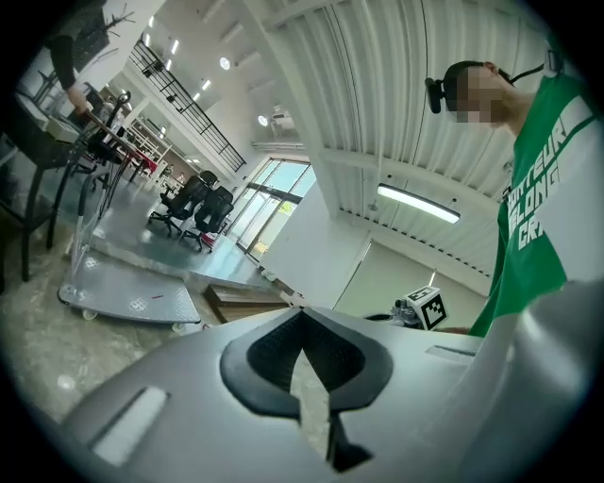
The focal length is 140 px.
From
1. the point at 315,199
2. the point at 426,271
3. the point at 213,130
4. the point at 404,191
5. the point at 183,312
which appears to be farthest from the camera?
the point at 213,130

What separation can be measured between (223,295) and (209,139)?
6859 mm

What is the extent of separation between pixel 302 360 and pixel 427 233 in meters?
3.224

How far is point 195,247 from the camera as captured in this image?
2191 millimetres

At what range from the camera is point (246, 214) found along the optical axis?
5.746 metres

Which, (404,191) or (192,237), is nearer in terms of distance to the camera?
(404,191)

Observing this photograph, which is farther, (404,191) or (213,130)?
(213,130)

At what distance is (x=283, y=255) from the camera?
396.9cm

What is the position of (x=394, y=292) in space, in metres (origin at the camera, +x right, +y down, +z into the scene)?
(2.158, 1.201, 2.798)

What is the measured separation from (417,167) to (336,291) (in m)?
2.818

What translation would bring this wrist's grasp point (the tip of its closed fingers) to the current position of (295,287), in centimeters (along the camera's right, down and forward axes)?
(-10.5, 113.1, 338.0)

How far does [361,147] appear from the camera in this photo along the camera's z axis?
171.5 cm

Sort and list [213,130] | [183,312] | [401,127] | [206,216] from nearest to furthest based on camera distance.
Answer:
[183,312] → [401,127] → [206,216] → [213,130]

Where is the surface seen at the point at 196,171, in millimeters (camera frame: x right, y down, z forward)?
(-5467, -3672, 6231)

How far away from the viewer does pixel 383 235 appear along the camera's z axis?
322.5 cm

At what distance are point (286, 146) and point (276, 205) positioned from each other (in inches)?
110.89

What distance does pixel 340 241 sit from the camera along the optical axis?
354.8 cm

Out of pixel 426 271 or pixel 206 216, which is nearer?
pixel 206 216

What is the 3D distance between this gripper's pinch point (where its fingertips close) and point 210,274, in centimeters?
204.8

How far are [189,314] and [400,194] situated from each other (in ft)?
8.729

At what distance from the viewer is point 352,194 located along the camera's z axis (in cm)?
287.0

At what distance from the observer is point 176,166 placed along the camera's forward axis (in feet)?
17.397

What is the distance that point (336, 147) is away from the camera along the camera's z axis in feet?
6.500

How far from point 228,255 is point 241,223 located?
105.71 inches

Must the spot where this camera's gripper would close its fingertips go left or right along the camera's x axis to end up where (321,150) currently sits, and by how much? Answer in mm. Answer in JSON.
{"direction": "right", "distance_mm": 343}

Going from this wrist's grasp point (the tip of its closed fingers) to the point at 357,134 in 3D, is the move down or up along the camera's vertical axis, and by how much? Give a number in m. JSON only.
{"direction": "up", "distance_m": 1.450}

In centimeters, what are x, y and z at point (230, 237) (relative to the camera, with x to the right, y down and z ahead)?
(-283.2, -11.8, 556.0)
